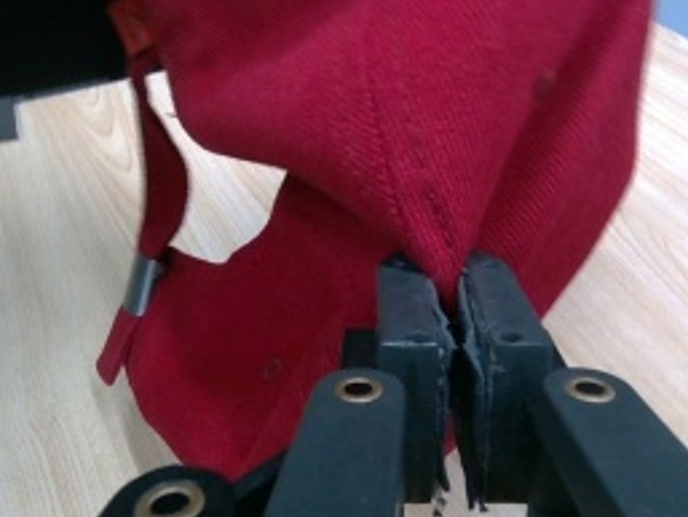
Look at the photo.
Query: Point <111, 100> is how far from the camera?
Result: It's about 38.8 cm away.
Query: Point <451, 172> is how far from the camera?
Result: It's about 9.2 cm away.
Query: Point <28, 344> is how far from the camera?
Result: It's about 25.5 cm away.
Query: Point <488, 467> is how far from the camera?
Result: It's about 7.7 cm away.
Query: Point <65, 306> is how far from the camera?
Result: It's about 27.0 cm away.
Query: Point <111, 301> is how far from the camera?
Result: It's about 27.3 cm away.
